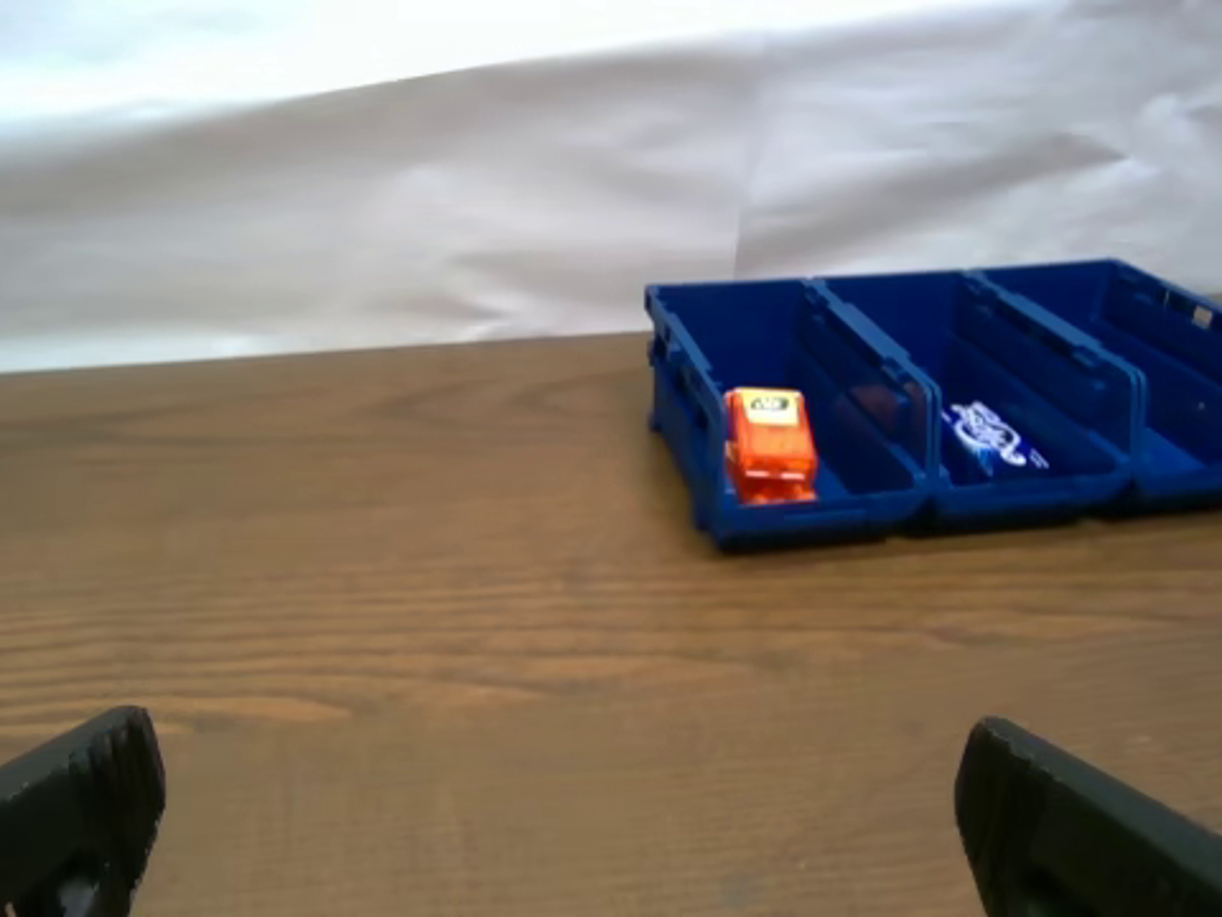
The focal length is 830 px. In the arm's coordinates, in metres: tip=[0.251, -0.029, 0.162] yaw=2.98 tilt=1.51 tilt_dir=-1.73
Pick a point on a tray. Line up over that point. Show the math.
Tray: pixel (968, 485)
Where the gripper would land: below the picture
Offset right in the picture ~ 0.179 m
Offset up in the picture ~ 0.270 m
Picture right, in the arm's axes = (cos(yaw), sin(yaw)) = (cos(2.98), sin(2.98)) = (-0.987, 0.161)
Picture up, in the arm's axes = (-sin(yaw), cos(yaw)) = (-0.161, -0.987)
Move = offset right * picture right + offset up * picture up = 0.179 * (-0.987, 0.161) + 0.270 * (-0.161, -0.987) = (-0.220, -0.238) m
New position = tip + move = (0.251, -0.029) + (-0.220, -0.238) = (0.031, -0.267) m
Length of the move = sqrt((-0.220)**2 + (-0.238)**2) = 0.324 m
Lined up before moving (within 0.02 m)? 0.324 >= 0.02, so no
